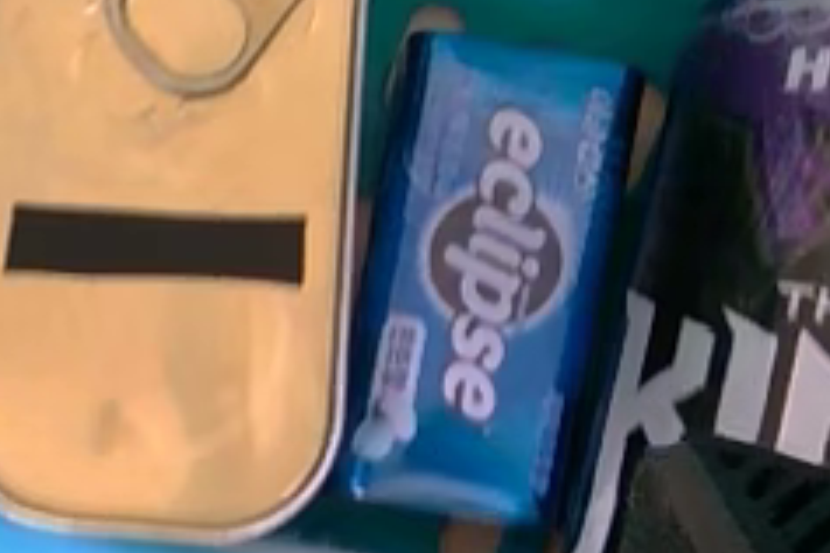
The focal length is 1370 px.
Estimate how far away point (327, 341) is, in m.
0.196
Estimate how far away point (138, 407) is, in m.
0.196
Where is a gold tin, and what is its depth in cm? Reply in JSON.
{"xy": [162, 96], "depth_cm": 19.8}
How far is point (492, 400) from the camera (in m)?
0.220
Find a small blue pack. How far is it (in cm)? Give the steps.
Location: (513, 138)
Edges: (451, 511), (523, 51)
Apparent size = sqrt((523 - 451)**2 + (511 - 51)**2) = 466 px
Physical size ~ 7.6 cm
Depth = focal length * physical size / apparent size = 1370 * 7.6 / 466 = 22.3 cm
